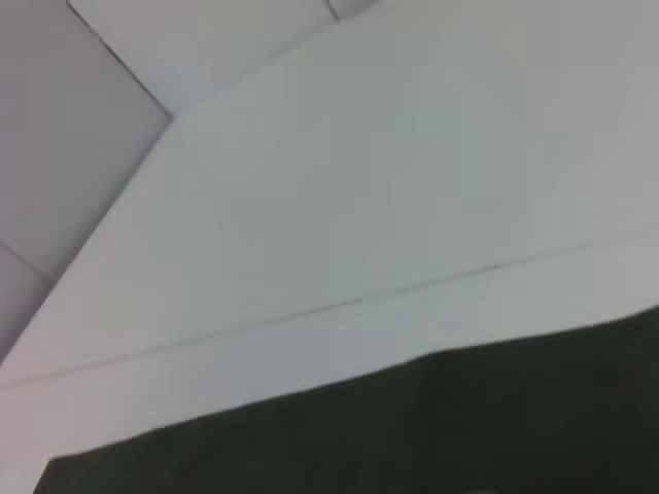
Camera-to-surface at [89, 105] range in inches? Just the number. 42.1
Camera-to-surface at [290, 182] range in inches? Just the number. 26.2
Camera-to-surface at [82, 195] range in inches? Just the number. 40.4
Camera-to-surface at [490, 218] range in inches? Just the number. 16.4
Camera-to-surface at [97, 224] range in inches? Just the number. 40.8
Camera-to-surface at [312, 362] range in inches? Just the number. 17.0
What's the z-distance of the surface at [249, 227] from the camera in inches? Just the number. 25.8
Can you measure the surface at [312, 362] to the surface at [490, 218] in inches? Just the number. 6.1
